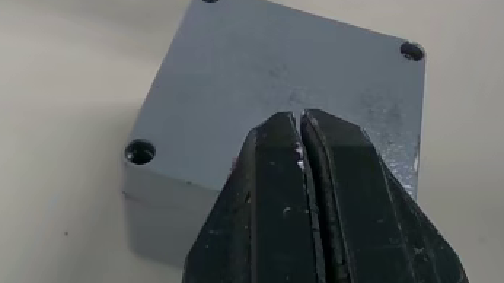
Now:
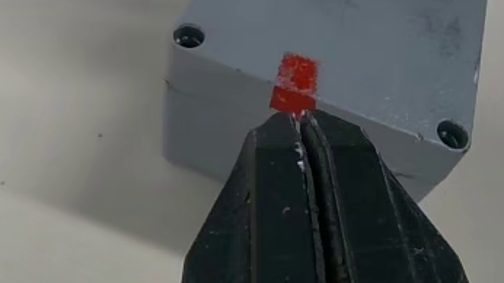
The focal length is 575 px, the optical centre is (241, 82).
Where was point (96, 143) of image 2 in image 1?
[62, 243]
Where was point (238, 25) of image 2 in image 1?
[185, 133]
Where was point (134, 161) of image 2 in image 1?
[100, 258]
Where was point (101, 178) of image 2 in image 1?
[68, 279]
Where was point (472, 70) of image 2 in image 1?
[411, 154]
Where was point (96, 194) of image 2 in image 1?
out of view
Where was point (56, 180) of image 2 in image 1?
out of view
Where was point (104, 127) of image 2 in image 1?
[68, 226]
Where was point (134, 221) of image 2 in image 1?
out of view
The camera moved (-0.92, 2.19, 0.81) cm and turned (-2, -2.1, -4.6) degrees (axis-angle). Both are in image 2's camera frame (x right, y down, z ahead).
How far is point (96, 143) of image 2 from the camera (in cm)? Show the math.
Same point in image 1: (62, 243)
Lens distortion: small
Without the rotation = (62, 243) rotated by (2, 2.1, 4.6) degrees = (75, 206)
Parallax in y = 206 − 143 = 63 px
Pixels from centre = 206 − 82 = 124 px
Depth = (focal length × move down − pixels from centre × move ahead) ÷ parallax = (575 × 2.19 − 124 × 0.81) ÷ 63 = (1259.25 − 100.44) ÷ 63 = 1158.81 ÷ 63 = 18.4 cm
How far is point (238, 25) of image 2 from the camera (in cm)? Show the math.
Same point in image 1: (185, 133)
Lens distortion: small
Without the rotation = (185, 133) rotated by (2, 2.1, 4.6) degrees = (203, 109)
Parallax in y = 109 − 25 = 84 px
Pixels from centre = 109 − 82 = 27 px
Depth = (focal length × move down − pixels from centre × move ahead) ÷ parallax = (575 × 2.19 − 27 × 0.81) ÷ 84 = (1259.25 − 21.87) ÷ 84 = 1237.38 ÷ 84 = 14.7 cm
